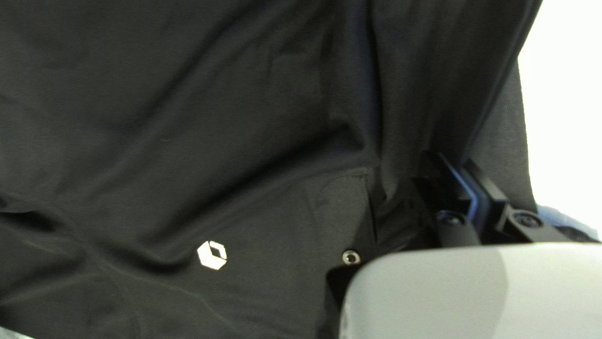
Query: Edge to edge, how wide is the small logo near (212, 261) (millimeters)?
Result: 21 millimeters
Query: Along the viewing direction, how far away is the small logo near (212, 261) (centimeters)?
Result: 23.8 centimeters
